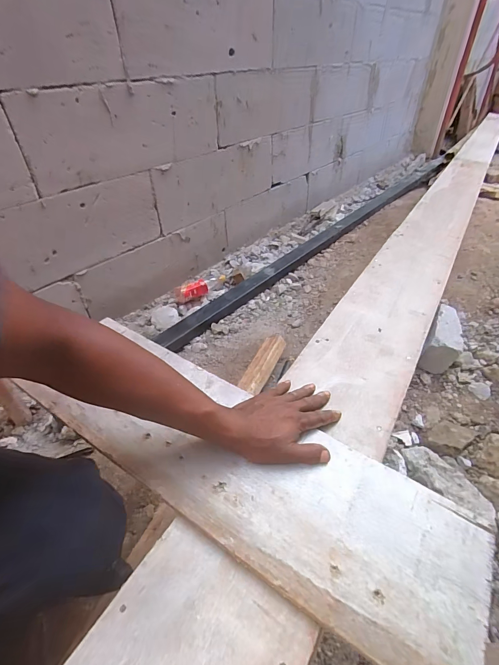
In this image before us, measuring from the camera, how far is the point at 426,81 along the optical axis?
1.895 metres

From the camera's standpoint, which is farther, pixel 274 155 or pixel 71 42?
pixel 274 155

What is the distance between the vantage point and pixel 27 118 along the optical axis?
26.23 inches

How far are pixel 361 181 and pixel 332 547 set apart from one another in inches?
74.34

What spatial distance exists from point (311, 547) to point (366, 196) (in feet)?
5.892

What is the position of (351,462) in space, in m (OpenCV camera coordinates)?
(0.128, 0.162, 0.418)

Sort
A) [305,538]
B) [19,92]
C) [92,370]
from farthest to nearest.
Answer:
1. [19,92]
2. [305,538]
3. [92,370]

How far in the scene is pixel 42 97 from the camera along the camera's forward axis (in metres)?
0.668

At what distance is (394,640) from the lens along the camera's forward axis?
0.294 meters

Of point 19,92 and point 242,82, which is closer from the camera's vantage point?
point 19,92

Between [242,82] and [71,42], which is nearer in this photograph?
[71,42]

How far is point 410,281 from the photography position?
74.8 centimetres

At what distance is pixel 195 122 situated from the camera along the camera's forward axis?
97.3 centimetres

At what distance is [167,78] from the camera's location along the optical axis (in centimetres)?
85.7

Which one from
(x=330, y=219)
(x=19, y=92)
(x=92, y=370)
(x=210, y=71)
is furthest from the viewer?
(x=330, y=219)

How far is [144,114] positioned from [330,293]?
30.14 inches

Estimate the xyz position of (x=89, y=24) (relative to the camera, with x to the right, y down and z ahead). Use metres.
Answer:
(-0.322, -0.622, 0.673)

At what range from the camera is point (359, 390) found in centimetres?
52.2

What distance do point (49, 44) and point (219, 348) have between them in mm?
749

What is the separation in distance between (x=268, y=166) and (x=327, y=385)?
107.9cm

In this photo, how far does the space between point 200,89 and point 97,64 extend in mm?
311

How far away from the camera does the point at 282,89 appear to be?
116.1 centimetres

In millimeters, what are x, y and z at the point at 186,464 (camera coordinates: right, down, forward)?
(-78, 163, 412)
